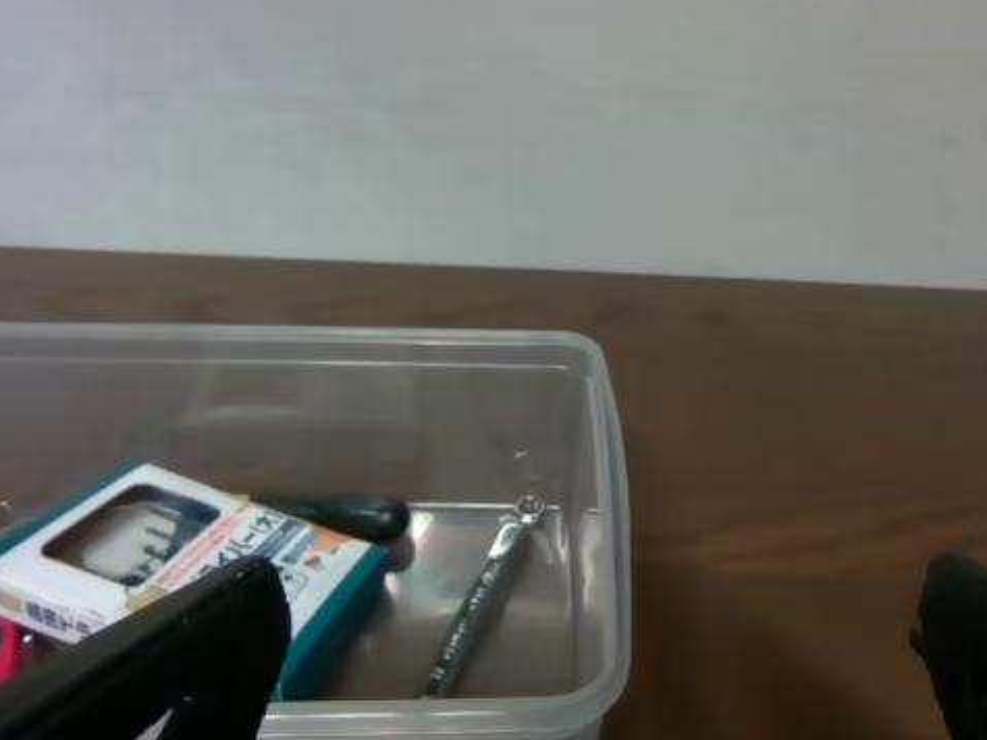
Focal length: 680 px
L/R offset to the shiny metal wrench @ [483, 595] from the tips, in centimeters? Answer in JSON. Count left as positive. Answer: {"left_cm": 4.9}
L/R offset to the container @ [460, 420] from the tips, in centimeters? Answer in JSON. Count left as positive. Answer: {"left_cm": 6.3}
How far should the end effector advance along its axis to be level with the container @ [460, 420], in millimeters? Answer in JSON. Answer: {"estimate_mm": 207}
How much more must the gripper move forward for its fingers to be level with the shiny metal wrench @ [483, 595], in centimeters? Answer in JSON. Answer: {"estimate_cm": 15.8}
